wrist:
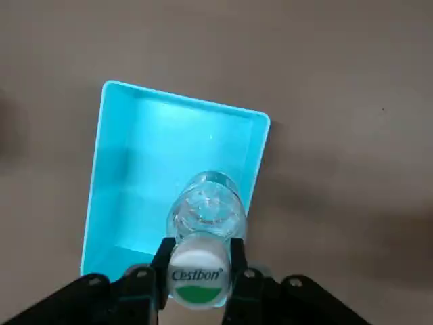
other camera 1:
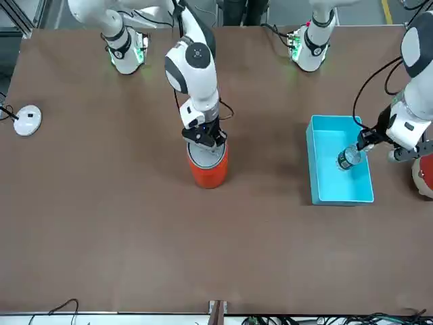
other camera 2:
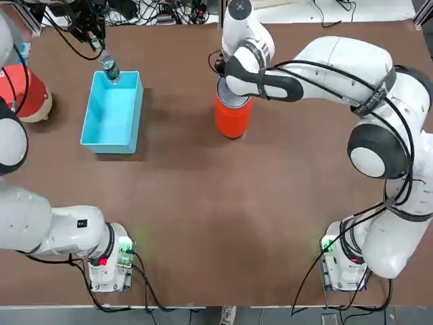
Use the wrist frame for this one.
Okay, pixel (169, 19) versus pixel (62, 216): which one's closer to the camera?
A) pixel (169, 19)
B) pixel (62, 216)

A)

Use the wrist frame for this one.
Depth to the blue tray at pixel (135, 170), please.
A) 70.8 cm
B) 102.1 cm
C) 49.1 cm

C)

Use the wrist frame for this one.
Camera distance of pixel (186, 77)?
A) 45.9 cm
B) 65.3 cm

A)

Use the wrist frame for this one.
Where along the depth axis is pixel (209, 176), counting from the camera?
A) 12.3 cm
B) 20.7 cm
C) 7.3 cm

B)

